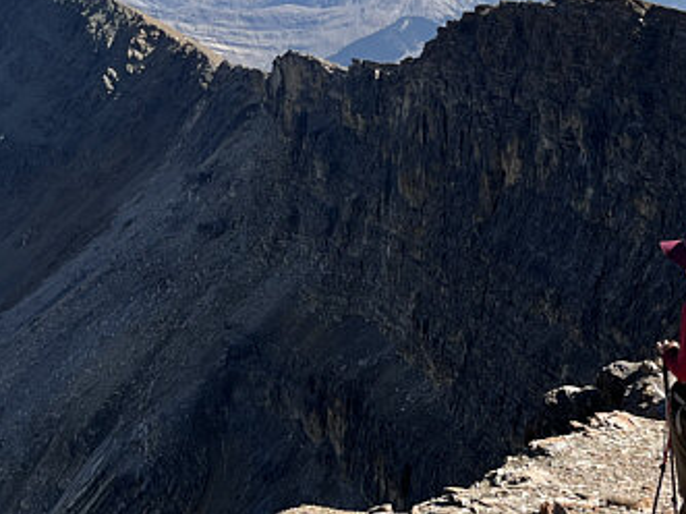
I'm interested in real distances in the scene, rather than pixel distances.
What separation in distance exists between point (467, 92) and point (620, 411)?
47.7m

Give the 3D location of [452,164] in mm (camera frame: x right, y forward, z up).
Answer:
(6860, 66005, 5701)

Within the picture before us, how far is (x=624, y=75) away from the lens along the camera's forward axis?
5490 centimetres

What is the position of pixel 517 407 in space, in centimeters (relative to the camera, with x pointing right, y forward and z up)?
(902, 5444, -779)

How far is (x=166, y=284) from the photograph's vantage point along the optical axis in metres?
79.0

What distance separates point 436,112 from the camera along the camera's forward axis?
6788 cm

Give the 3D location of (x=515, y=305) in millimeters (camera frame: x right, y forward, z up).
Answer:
(9472, 57993, -2701)

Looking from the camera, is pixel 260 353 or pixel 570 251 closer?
pixel 570 251

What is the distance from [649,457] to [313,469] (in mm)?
47071

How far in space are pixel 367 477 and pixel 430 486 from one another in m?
5.63

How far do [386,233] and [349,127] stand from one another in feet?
38.3

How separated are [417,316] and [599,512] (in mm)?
50330

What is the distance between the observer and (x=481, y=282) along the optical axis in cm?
6075

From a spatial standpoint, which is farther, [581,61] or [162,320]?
[162,320]

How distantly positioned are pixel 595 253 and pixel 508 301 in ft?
19.8

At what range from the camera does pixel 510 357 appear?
56699 millimetres

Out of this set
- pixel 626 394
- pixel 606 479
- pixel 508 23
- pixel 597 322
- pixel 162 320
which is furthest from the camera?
pixel 162 320

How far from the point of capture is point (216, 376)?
67.9 m

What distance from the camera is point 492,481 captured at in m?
16.0

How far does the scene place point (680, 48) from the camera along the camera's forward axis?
2052 inches

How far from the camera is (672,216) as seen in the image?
50.8 m

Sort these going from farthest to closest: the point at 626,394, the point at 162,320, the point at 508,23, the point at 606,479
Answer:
the point at 162,320 > the point at 508,23 > the point at 626,394 > the point at 606,479

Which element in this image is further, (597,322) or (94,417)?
(94,417)
